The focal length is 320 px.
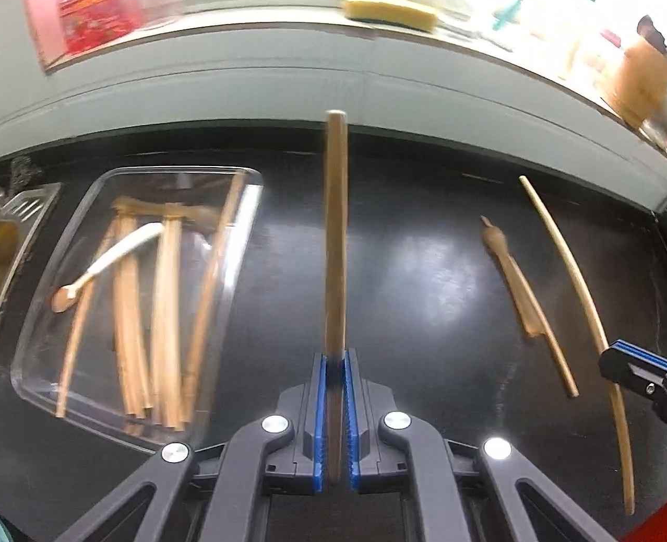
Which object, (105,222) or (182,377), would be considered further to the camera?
(105,222)

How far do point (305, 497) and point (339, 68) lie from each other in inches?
16.38

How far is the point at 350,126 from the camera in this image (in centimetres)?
37.5

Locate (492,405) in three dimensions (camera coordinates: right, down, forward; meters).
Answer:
(0.146, 0.121, 0.248)

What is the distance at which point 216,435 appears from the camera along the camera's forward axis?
0.218 meters

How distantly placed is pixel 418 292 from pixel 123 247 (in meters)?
0.298

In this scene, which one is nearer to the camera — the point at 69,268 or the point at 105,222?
the point at 69,268

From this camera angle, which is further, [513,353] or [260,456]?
[513,353]

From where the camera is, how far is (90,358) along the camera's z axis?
0.760ft

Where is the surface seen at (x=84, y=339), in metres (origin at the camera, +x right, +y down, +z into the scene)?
(-0.245, 0.065, 0.240)

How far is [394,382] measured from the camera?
25.5cm

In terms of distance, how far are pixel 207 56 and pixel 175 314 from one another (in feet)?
0.945

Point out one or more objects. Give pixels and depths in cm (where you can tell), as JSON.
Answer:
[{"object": "yellow sponge", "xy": [389, 10], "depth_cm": 25.7}, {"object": "white-handled spoon", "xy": [110, 261], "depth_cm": 26.3}, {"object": "clear plastic tray", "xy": [84, 214]}, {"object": "black counter", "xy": [407, 266], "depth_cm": 31.7}, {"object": "wooden block", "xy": [642, 78]}, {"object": "wooden chopstick", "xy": [335, 235]}]

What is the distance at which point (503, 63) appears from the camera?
0.911 ft

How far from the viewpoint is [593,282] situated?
0.336m

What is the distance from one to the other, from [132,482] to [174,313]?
0.765 feet

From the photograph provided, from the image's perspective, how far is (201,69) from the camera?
30.2 centimetres

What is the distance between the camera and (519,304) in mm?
302
